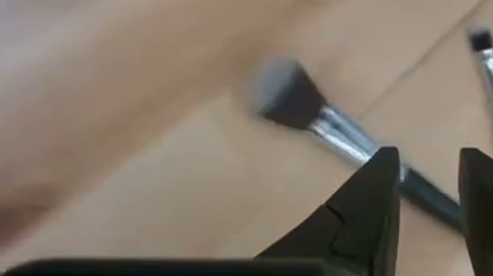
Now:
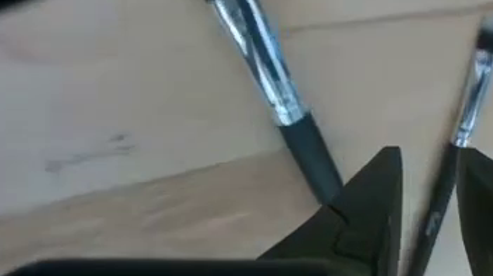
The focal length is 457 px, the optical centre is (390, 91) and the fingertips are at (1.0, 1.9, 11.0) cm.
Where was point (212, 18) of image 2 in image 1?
[311, 140]
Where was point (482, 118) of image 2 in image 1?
out of view
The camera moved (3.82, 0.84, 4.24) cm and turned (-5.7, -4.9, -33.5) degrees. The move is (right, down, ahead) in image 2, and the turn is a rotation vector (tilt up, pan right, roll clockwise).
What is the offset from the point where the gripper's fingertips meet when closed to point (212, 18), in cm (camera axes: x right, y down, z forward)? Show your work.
Match in image 1: (311, 140)
Lens distortion: small
Corrected for the turn = (311, 140) rotated by (5.7, 4.9, 33.5) degrees = (348, 57)
Parallax in x = 348 - 212 = 136 px
Pixels from centre = 348 - 390 = -42 px
Depth = (focal length * move right - pixels from centre * move ahead) / parallax = (457 * 3.82 - (-42) * 4.24) / 136 = (1745.74 - (-178.08)) / 136 = 1923.82 / 136 = 14.1 cm
Right of the camera = (x - centre x) * depth / focal length = (212 - 390) * 14.1 / 457 = -5.5 cm
Down from the camera = (y - centre y) * depth / focal length = (18 - 91) * 14.1 / 457 = -2.3 cm
From the fingertips = (right, down, depth) - fingertips = (-5.5, -2.3, 14.1) - (1.0, 1.9, 11.0) = (-6.5, -4.2, 3.1) cm
Would the fingertips close on that exact spot? no
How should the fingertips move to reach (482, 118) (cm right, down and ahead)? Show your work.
Match in image 1: out of view, so can't triangulate
Estimated depth ≈ 20.0 cm
Right of the camera = (x - centre x) * depth / focal length = (482 - 390) * 20.0 / 457 = 4.0 cm
Down from the camera = (y - centre y) * depth / focal length = (118 - 91) * 20.0 / 457 = 1.2 cm
From the fingertips = (right, down, depth) - fingertips = (4.0, 1.2, 20.0) - (1.0, 1.9, 11.0) = (3.0, -0.7, 9.0) cm
Would the fingertips close on that exact spot? no
